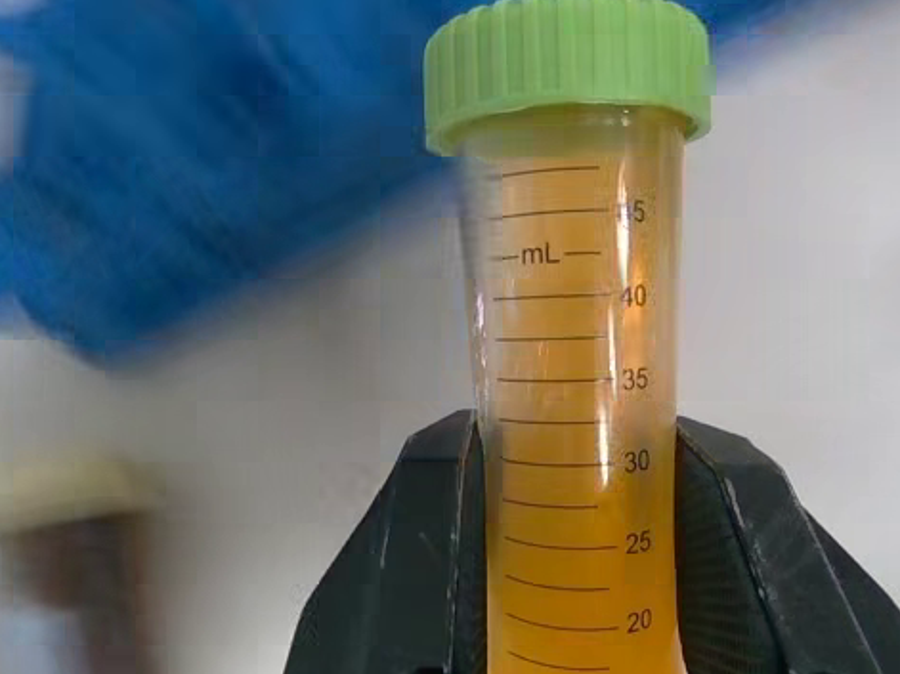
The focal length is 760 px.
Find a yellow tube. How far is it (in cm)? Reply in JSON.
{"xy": [572, 203], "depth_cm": 8.1}
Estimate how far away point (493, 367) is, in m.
0.089
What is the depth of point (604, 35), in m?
0.077
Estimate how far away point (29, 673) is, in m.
0.175
